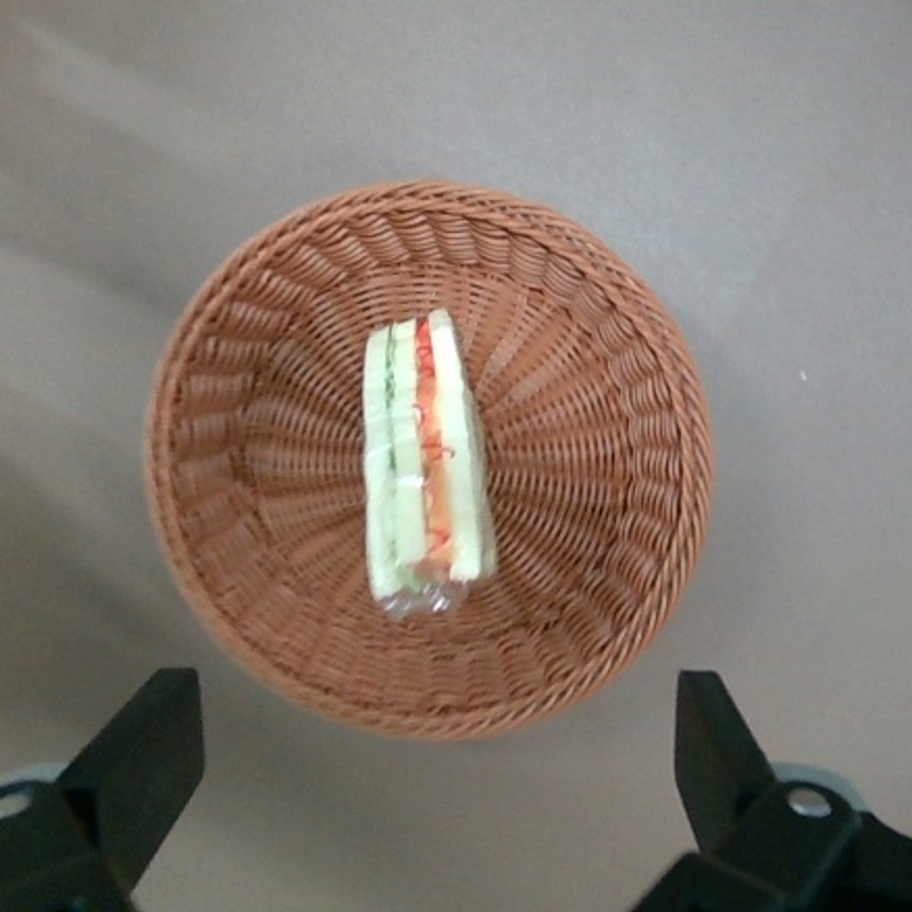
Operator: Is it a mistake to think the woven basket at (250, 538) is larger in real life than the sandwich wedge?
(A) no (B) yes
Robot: A
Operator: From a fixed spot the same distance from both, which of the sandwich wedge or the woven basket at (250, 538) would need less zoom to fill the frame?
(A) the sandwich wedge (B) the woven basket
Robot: B
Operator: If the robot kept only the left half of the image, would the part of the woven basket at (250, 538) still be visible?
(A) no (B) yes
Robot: B
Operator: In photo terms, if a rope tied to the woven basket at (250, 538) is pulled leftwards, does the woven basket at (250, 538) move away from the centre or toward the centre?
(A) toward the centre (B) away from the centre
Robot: B
